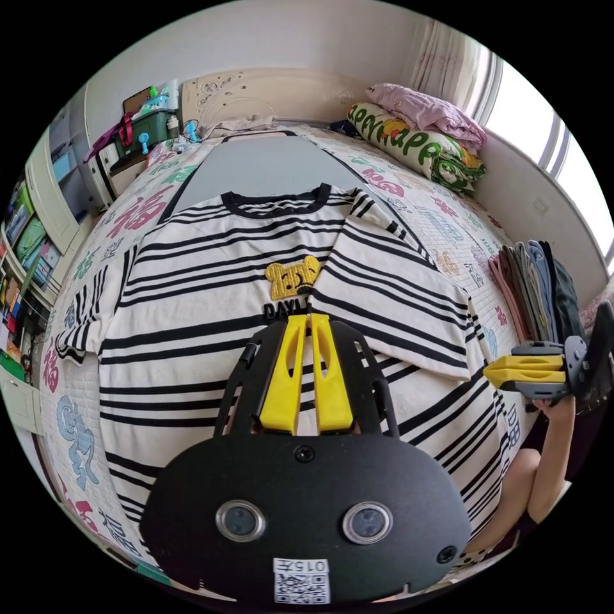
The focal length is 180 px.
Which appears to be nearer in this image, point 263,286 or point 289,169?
point 263,286

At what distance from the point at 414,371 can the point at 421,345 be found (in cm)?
4.0

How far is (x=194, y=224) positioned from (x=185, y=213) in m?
0.050

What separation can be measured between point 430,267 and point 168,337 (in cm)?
45.1

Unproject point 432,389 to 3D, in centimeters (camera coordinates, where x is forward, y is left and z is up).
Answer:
(19.4, -16.6, -10.2)

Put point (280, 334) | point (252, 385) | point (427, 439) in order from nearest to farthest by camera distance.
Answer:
1. point (252, 385)
2. point (280, 334)
3. point (427, 439)

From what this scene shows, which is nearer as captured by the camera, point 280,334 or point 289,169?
point 280,334

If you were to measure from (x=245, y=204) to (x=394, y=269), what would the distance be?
12.73 inches

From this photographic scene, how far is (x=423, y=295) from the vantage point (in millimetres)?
263

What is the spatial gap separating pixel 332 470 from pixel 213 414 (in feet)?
0.574

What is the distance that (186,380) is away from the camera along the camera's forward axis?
6.80 inches

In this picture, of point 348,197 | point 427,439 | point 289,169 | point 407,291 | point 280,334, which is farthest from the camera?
point 289,169

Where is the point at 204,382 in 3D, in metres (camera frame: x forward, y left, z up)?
(0.176, 0.118, -0.077)

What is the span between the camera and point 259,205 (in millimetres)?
328

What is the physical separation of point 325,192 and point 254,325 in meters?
0.347

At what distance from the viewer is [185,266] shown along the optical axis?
0.796 ft

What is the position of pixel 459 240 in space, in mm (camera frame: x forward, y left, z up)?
(430, -488, 236)

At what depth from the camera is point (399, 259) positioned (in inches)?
11.49

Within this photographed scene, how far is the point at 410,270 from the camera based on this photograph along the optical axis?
0.928ft

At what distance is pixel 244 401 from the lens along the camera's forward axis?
6.7 centimetres

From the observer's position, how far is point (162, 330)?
0.195m

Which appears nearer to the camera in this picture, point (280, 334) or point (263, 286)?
point (280, 334)

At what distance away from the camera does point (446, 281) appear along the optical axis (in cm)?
28.6
